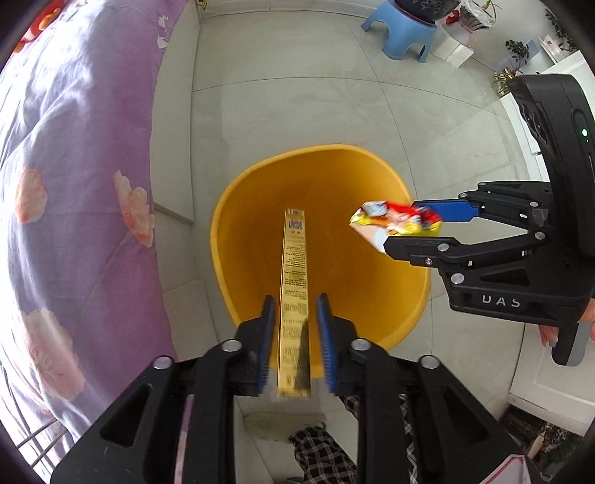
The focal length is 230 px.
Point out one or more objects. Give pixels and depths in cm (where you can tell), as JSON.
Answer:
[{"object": "packet", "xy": [394, 223], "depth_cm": 15.5}, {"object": "dark plant pot", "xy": [427, 5]}, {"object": "pale tiled floor", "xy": [297, 93], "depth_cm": 60.1}]

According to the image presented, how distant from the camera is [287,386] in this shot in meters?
0.091

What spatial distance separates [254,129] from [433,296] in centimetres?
74.3

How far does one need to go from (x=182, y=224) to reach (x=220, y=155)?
22.1cm

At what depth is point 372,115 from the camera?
2.063ft

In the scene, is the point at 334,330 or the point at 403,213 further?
the point at 403,213

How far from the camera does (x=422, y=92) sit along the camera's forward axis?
66.9 centimetres

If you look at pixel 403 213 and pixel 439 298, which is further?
pixel 439 298

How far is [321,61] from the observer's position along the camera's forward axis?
2.031ft

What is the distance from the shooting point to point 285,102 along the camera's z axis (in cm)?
59.5

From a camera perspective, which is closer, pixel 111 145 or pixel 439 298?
pixel 111 145

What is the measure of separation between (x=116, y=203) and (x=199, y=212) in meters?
0.427

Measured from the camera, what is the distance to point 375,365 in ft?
0.208

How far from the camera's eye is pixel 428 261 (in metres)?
0.119

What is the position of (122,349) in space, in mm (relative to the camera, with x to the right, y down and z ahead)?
(-137, 82, 126)

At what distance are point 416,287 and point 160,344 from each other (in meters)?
0.269

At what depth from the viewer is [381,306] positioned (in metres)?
0.275

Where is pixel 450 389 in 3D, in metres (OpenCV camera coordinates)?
(0.048, 0.045, 0.048)
